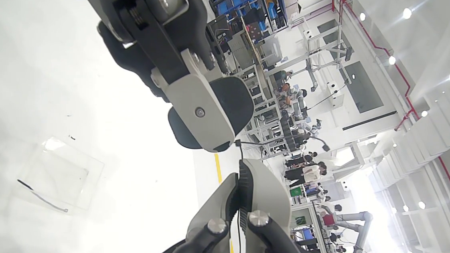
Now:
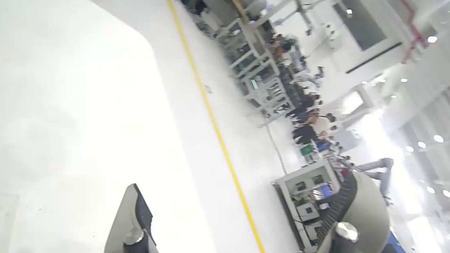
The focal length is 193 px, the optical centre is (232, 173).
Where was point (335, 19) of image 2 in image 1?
[339, 81]
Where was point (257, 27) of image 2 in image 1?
[269, 75]
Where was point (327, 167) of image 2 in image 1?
[310, 210]
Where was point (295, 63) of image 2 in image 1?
[297, 112]
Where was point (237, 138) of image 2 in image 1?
[234, 167]
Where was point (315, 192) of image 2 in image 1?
[296, 233]
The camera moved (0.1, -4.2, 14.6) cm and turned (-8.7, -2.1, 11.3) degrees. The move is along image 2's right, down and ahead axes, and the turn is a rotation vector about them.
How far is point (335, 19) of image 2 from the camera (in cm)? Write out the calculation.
In image 1: (339, 81)
Lens distortion: too large to triangulate
Depth by eye ≈ 486.8 cm
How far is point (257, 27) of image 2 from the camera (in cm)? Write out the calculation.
In image 1: (269, 75)
Lens distortion: too large to triangulate
Depth by eye ≈ 355.2 cm
